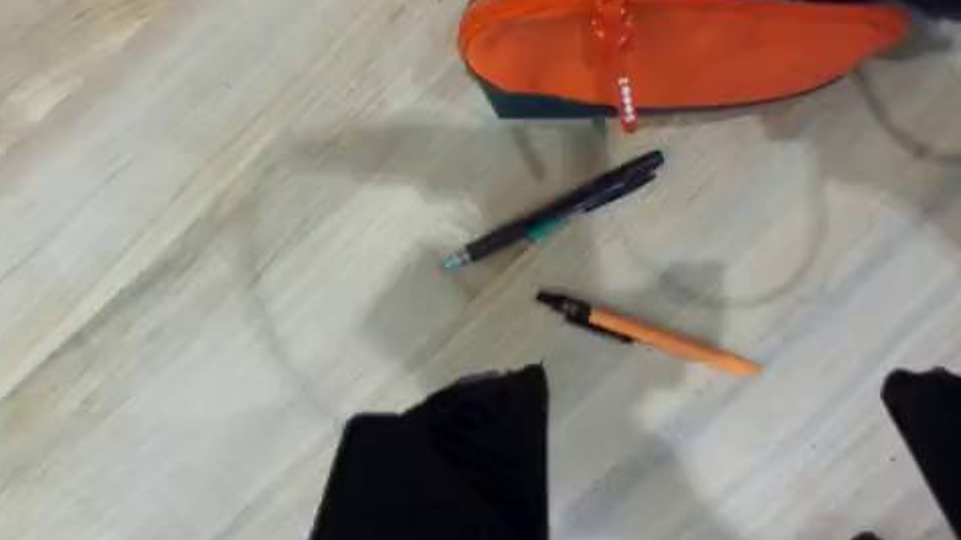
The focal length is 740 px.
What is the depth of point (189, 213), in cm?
41.2
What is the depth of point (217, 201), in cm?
41.3
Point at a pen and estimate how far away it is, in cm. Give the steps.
Location: (589, 316)
Endpoints: (536, 298), (756, 374)
Apparent size = √((756 - 536)² + (374 - 298)²) = 233 px
Actual size ≈ 14.5 cm
Distance = focal length · actual size / apparent size = 740 · 14.5 / 233 = 46.1 cm
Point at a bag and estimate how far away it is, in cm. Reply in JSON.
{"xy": [622, 39], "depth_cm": 34.4}
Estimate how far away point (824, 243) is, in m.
0.458
